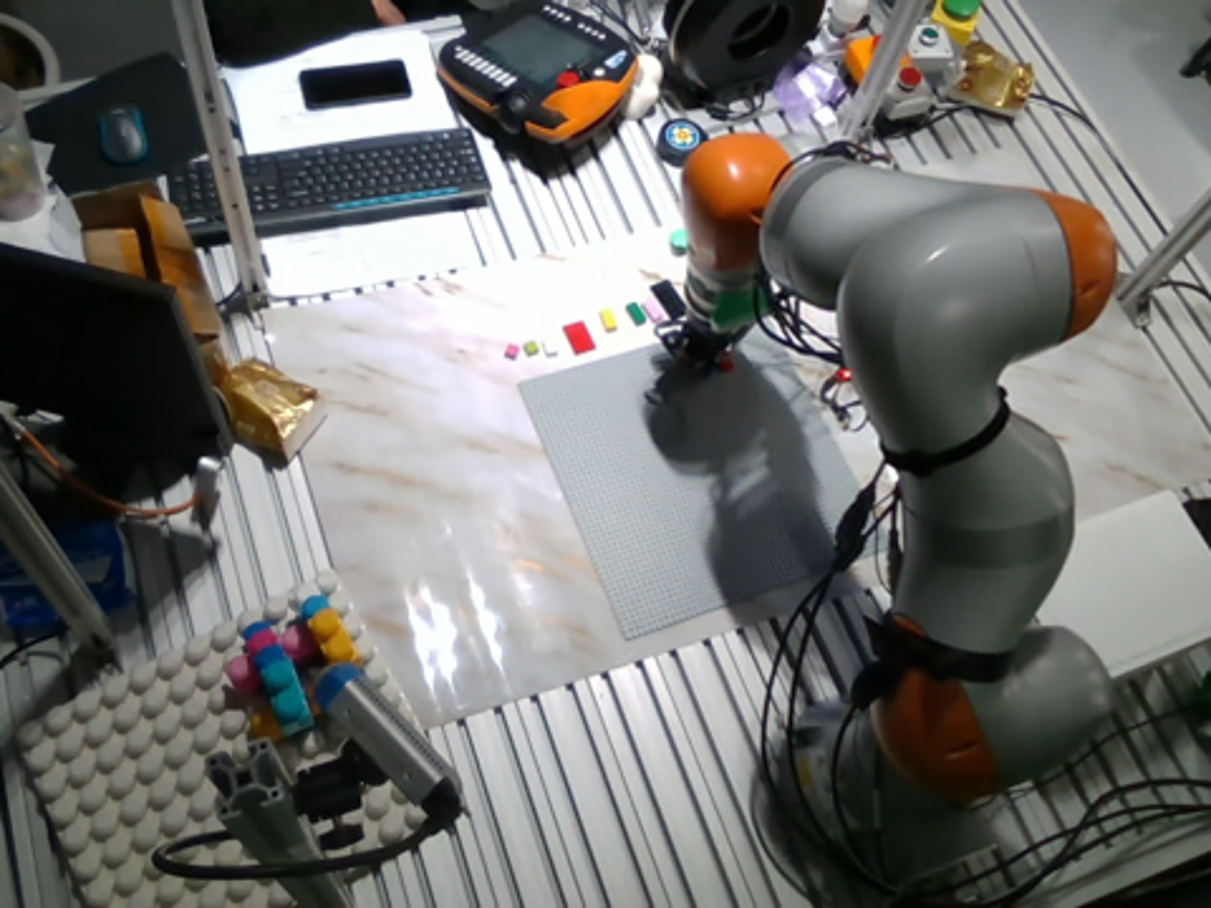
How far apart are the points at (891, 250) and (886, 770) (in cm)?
44.2
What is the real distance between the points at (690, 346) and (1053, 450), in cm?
67.2
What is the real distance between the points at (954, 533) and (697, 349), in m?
0.639
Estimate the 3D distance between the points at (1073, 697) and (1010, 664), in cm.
8.8
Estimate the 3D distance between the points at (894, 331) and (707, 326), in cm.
59.7
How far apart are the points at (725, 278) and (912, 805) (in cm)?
59.8
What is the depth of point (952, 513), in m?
0.902
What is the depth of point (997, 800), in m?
0.962
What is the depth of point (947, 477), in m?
0.887
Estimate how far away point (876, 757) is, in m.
0.984
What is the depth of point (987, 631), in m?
0.918
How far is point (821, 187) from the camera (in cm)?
100.5
